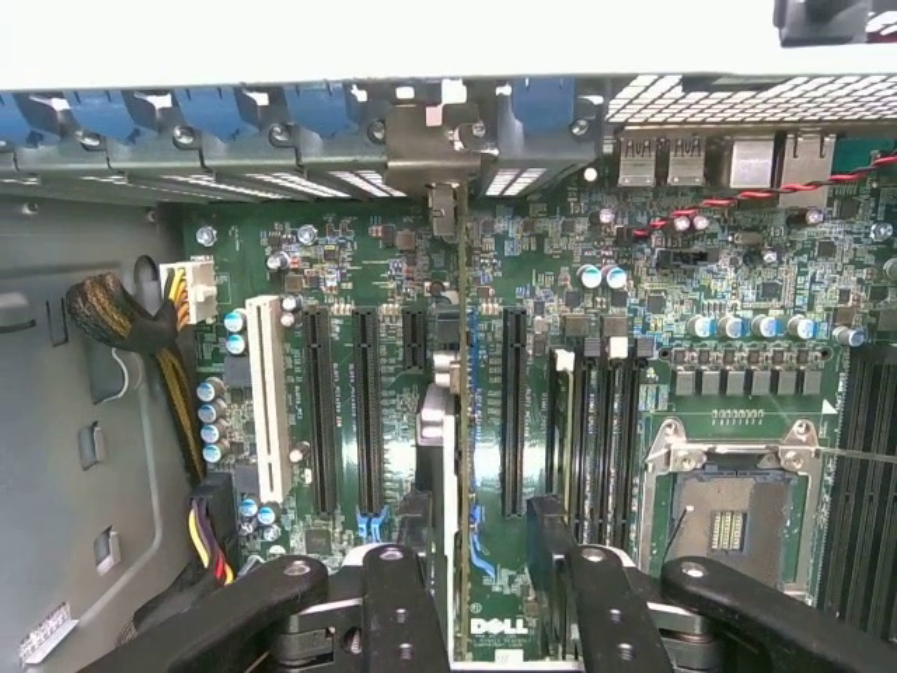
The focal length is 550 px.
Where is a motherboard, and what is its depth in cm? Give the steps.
Location: (649, 375)
Opposite edges: (206, 446), (846, 392)
Apparent span = √((846 − 206)² + (446 − 392)²) = 642 px
True span ≈ 27.2 cm
Distance = focal length × true span ÷ apparent span = 550 × 27.2 ÷ 642 = 23.3 cm
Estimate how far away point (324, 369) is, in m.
0.233
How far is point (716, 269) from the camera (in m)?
0.223
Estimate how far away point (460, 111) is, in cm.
11.1
